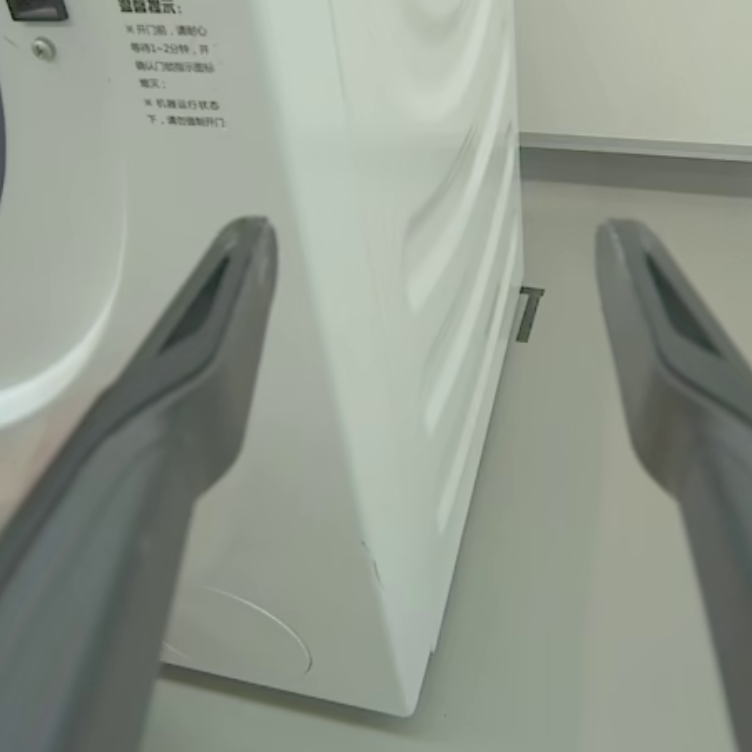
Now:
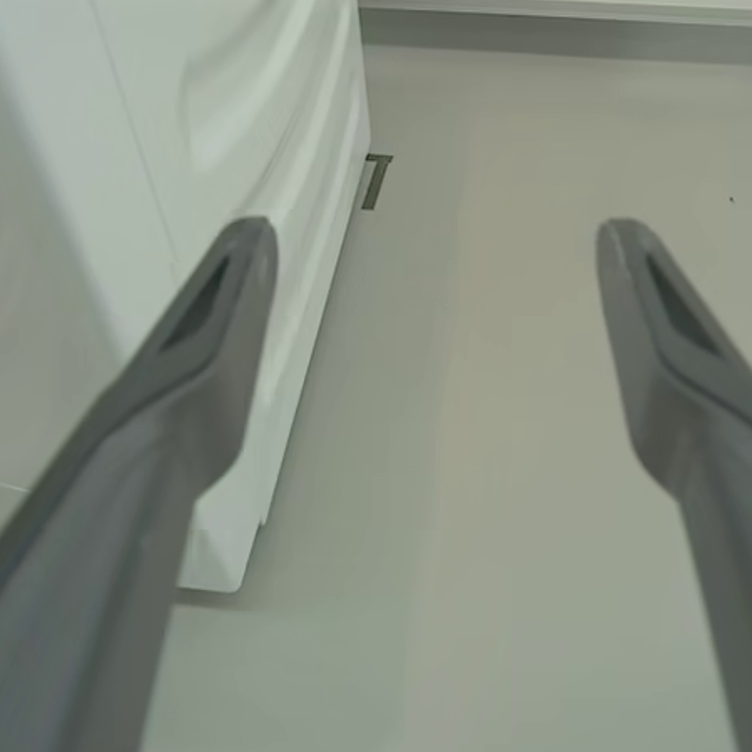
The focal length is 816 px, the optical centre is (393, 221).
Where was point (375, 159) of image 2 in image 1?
[528, 292]
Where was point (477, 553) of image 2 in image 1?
[642, 697]
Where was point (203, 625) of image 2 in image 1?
[378, 746]
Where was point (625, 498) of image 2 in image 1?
out of view
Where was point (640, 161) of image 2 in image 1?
out of view
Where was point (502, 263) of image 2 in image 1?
hidden
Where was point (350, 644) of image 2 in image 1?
out of view
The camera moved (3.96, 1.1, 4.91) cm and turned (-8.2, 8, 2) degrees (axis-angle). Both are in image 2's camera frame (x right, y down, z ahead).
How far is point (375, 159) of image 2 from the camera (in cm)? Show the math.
Same point in image 1: (528, 292)
Lens distortion: small
Corrected for the turn = (528, 292) rotated by (8.2, -8, -2) degrees = (413, 172)
Shift in x = 413 - 375 = 38 px
Pixels from centre = 413 - 393 = 20 px
Depth = (focal length · move right - pixels from centre · move ahead) / shift = (816 · 3.96 - 20 · 4.91) / 38 = (3231.36 - 98.2) / 38 = 3133.16 / 38 = 82.5 cm
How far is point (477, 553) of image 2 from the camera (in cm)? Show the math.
Same point in image 1: (642, 697)
Lens distortion: too large to triangulate
Depth ≈ 51.5 cm
